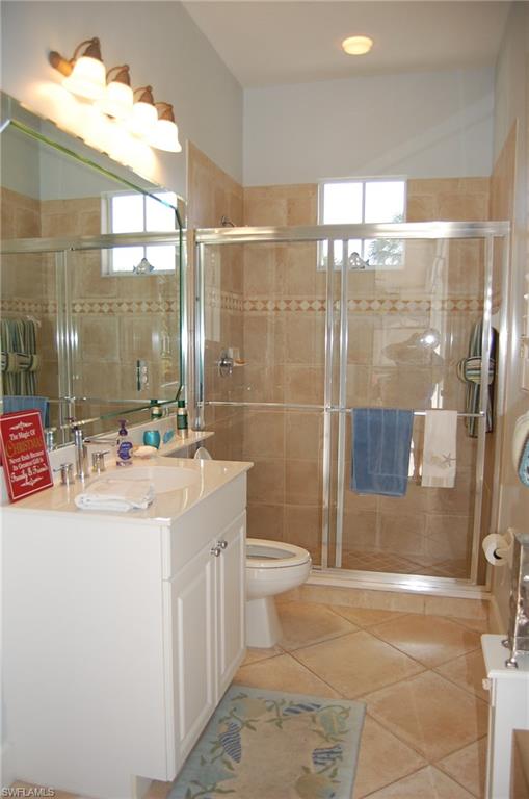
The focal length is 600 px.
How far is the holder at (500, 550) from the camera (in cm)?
226.8
